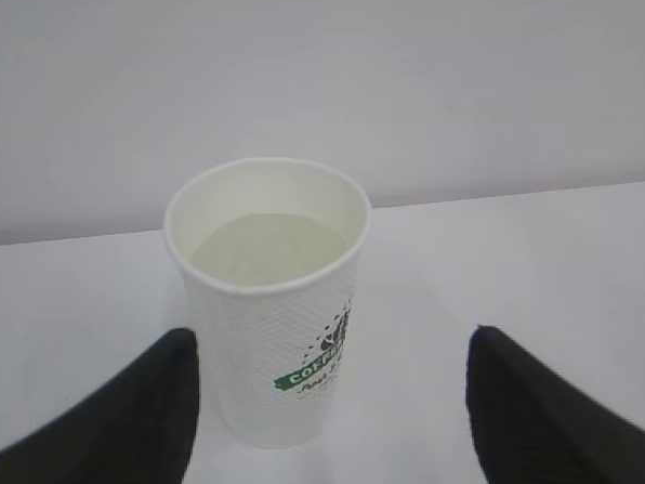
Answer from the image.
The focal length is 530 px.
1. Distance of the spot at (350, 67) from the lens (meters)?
0.359 m
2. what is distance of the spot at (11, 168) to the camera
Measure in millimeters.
358 mm
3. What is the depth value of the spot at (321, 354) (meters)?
0.217 m
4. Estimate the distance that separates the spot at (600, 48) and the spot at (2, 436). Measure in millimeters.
444 mm
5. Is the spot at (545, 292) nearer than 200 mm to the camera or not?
no
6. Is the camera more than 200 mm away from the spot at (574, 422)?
no
